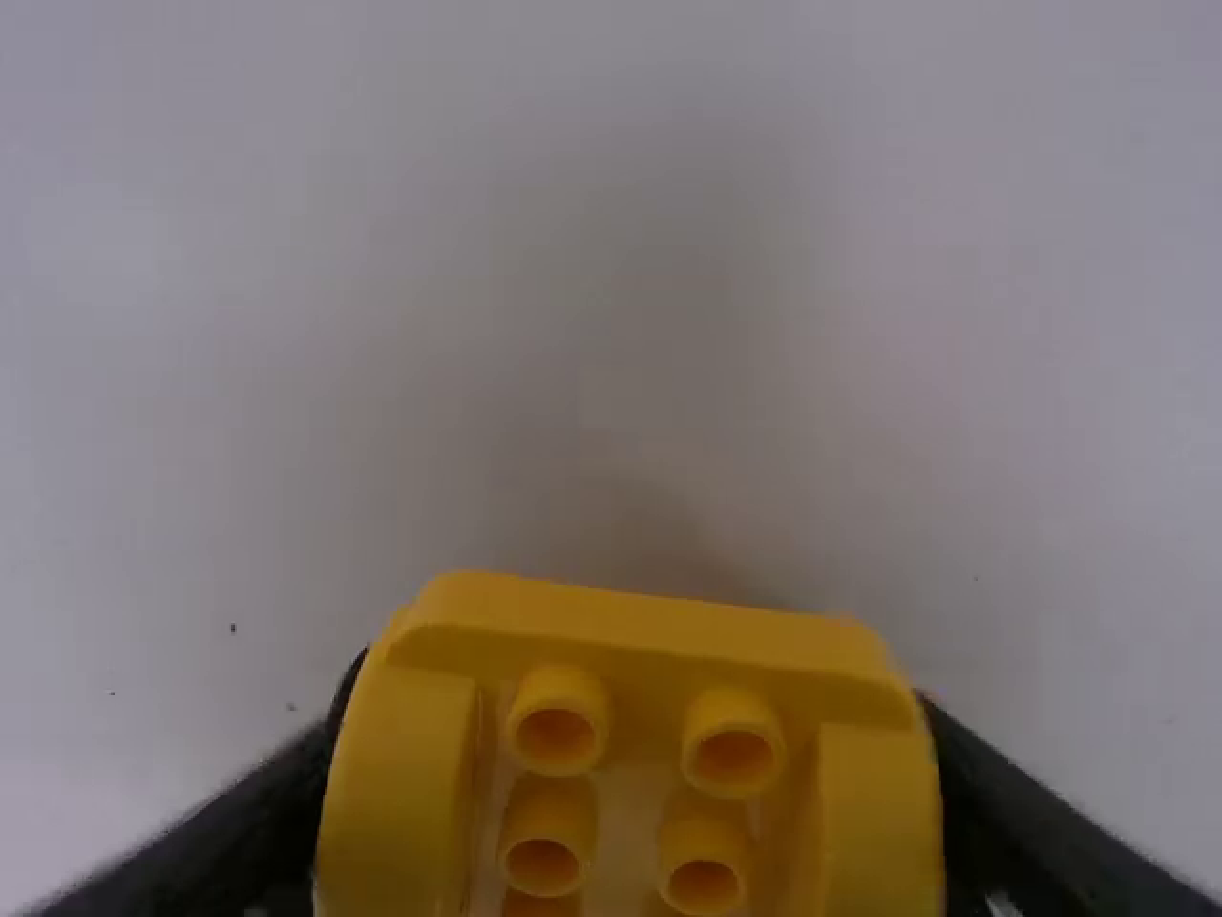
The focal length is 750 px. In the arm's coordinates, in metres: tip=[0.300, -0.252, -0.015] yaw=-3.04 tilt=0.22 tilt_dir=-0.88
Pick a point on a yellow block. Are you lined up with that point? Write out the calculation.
Yellow block: pixel (640, 621)
Going straight down, the gripper lands at: (631, 736)
Gap right in the picture ≈ 0.002 m
Gap up in the picture ≈ 0.023 m
Picture right, in the arm's axes = (cos(yaw), sin(yaw)) = (cos(-3.04), sin(-3.04)) = (-0.995, -0.101)
Picture up, in the arm's axes = (-sin(yaw), cos(yaw)) = (0.101, -0.995)
Move = gap right × picture right + gap up × picture up = 0.002 × (-0.995, -0.101) + 0.023 × (0.101, -0.995) = (0.000, -0.023) m
New position = tip + move = (0.300, -0.252) + (0.000, -0.023) = (0.300, -0.275) m
Distance to move = √(0.000² + (-0.023)²) = 0.023 m
Lined up (within 0.02 m)? 0.023 ≥ 0.02, so no
